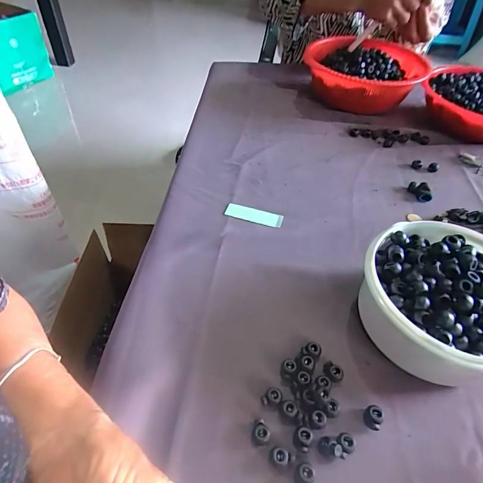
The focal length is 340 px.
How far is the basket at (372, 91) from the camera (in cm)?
70.6
